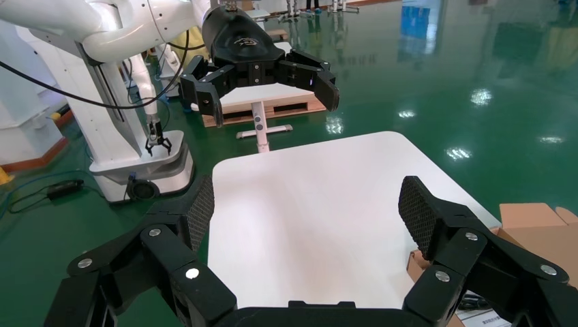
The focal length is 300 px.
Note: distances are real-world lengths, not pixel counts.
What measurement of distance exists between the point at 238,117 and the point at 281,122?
1.235ft

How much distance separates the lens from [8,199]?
6.521 ft

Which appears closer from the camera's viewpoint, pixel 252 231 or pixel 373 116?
pixel 252 231

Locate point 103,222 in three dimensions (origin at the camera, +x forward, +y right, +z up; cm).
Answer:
(174.3, -110.6, -33.0)

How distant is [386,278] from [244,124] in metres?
2.20

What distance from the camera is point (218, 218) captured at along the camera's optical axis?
0.66 meters

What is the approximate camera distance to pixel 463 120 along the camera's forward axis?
7.179 feet

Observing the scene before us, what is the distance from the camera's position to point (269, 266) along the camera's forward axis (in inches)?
21.67

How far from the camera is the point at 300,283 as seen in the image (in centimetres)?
51.9

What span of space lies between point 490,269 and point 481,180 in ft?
6.05

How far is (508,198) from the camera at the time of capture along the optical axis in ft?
4.99

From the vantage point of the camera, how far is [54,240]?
65.25 inches

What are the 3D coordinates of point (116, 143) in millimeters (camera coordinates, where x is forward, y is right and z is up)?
(1418, -836, 112)

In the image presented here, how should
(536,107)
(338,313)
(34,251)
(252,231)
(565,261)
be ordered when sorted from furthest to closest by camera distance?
(536,107) → (34,251) → (252,231) → (565,261) → (338,313)

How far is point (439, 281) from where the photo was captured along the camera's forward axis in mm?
79

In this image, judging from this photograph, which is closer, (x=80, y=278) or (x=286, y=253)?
(x=80, y=278)

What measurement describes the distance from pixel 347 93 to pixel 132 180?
1.94 m

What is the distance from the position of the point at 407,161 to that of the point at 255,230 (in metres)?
0.46

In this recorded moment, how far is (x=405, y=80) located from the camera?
9.540 ft

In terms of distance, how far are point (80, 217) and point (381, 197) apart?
186.5 centimetres

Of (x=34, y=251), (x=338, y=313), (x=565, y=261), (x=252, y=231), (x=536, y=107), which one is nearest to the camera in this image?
(x=338, y=313)

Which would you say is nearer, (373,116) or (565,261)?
(565,261)

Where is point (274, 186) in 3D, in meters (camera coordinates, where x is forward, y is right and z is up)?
(0.743, -0.042, -0.049)
